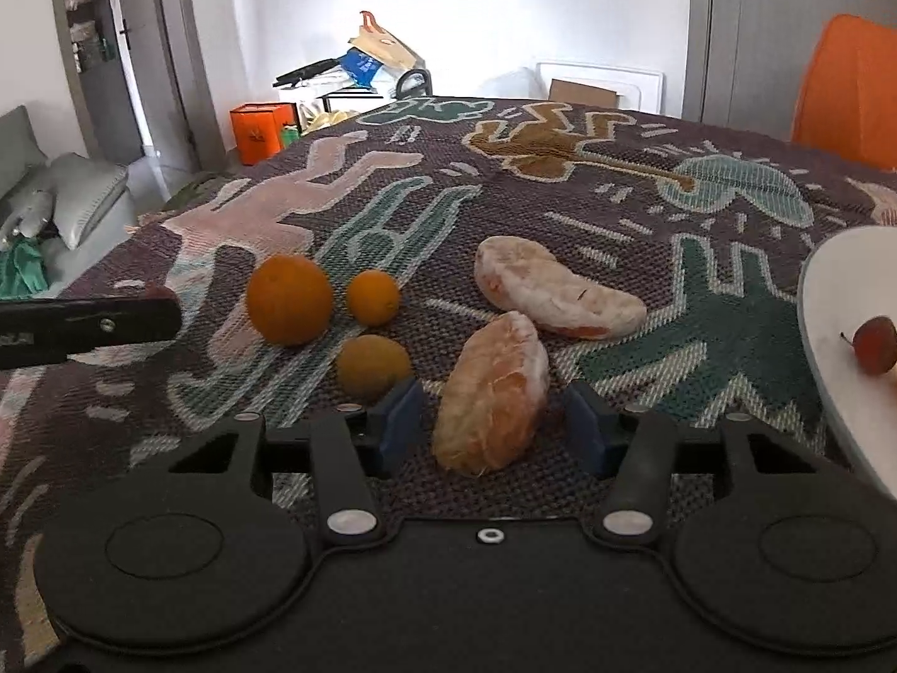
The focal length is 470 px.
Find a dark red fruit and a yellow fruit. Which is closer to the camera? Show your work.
Dark red fruit: at (875, 343), depth ≈ 14.5 cm
Yellow fruit: at (371, 294), depth ≈ 19.9 cm
Depths: 14.5 < 19.9
Answer: dark red fruit
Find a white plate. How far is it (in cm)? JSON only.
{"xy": [836, 294], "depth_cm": 16.4}
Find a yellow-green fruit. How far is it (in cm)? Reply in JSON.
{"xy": [371, 363], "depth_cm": 16.6}
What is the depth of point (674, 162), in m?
0.322
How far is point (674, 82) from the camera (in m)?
1.424
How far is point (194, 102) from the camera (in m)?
2.172
